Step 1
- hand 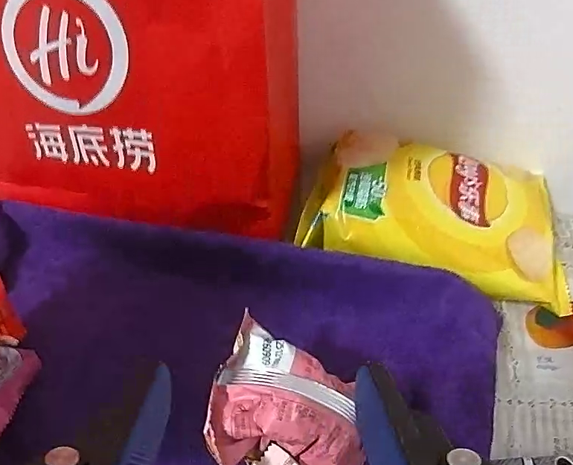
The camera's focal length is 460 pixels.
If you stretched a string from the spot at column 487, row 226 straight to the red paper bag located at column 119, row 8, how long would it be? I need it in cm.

24.6

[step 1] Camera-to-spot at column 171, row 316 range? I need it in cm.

26.4

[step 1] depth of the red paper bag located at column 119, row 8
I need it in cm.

18.5

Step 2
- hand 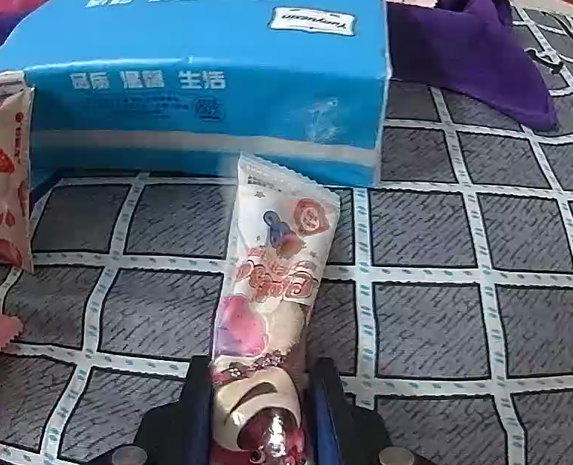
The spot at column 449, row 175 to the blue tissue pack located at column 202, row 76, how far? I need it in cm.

10.2

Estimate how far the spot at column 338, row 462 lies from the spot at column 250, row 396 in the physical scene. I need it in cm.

2.9

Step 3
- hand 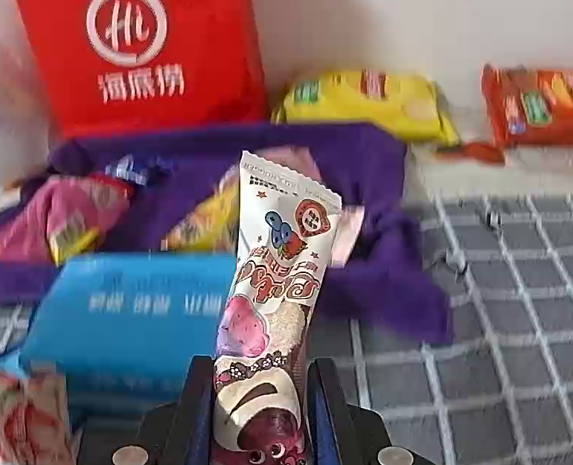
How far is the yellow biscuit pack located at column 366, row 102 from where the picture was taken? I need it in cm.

45.5

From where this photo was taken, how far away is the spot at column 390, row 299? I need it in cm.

27.6

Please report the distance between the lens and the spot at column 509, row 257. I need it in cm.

31.7

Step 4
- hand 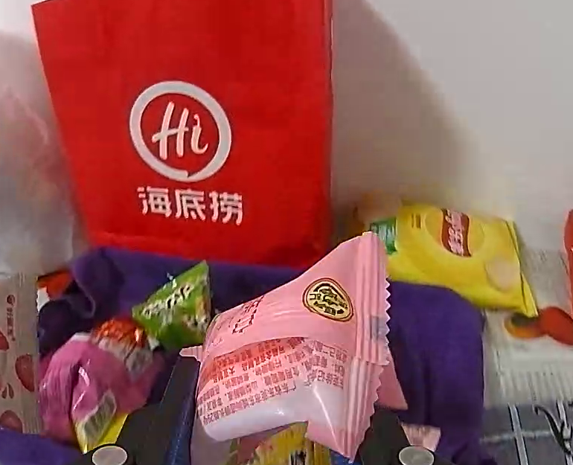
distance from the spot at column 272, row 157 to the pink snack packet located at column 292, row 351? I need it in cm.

26.1

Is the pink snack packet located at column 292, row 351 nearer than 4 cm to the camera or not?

No.

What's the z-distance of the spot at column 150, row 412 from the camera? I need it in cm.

9.0

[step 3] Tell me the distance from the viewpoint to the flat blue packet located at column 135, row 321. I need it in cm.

22.8

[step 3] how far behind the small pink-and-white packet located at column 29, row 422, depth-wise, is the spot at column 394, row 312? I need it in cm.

6.8

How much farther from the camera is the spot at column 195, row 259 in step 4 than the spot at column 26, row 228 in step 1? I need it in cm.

10.8

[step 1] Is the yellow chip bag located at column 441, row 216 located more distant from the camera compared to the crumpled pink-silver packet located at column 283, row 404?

Yes.

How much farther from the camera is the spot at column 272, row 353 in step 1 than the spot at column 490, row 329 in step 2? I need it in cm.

6.2

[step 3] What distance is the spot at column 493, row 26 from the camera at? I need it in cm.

47.3

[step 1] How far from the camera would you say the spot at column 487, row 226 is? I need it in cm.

27.6

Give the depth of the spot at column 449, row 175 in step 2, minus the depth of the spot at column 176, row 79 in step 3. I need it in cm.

-24.9

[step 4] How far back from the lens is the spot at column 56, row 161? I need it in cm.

41.2

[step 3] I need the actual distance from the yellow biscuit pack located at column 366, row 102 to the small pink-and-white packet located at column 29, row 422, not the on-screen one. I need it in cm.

40.9

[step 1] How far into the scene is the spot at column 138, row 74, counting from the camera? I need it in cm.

20.9

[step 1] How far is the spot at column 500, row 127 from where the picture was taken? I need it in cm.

31.5

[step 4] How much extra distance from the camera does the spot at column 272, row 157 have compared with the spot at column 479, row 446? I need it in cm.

9.4

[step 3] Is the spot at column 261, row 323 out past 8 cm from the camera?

Yes.

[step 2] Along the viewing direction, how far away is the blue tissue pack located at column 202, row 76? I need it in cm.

13.4

